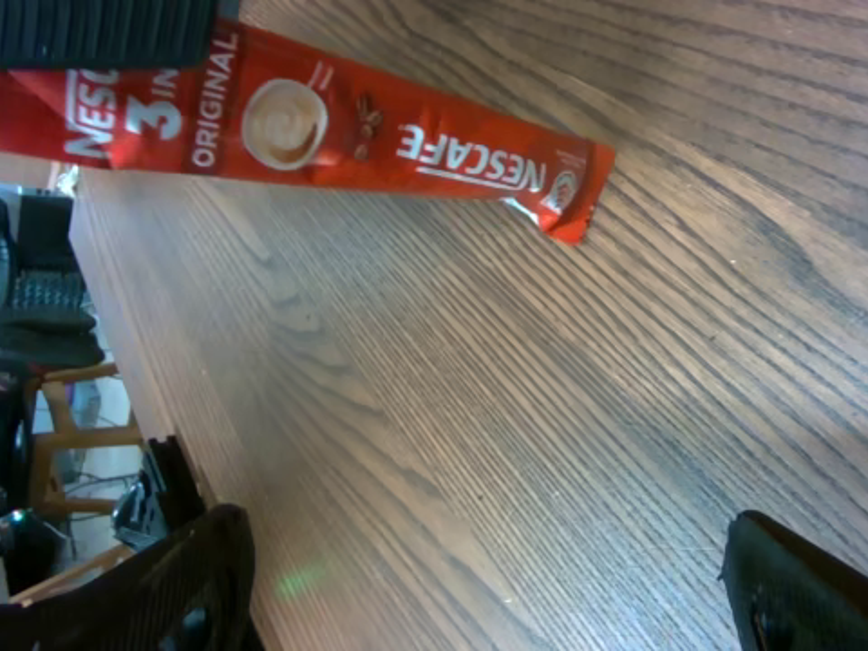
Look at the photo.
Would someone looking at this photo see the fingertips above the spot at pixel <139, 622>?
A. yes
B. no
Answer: A
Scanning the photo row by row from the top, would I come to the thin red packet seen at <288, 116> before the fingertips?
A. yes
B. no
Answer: A
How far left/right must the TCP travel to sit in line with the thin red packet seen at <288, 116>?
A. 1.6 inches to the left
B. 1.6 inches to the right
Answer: A
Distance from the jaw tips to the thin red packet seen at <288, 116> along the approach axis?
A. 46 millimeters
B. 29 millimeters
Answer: A
